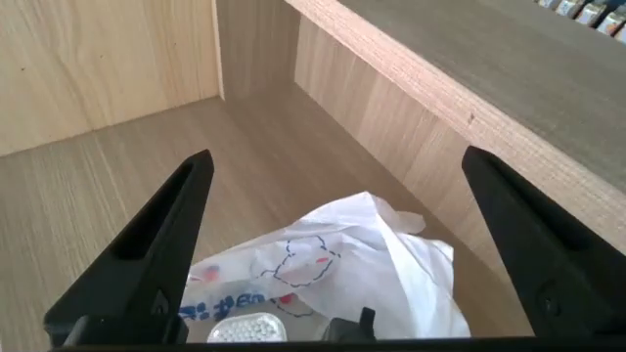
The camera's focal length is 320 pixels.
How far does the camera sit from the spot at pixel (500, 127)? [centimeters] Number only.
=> 16.1
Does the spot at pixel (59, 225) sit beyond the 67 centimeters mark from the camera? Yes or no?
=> No.
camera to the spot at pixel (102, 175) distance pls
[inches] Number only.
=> 16.4
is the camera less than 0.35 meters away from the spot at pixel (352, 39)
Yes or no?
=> Yes.
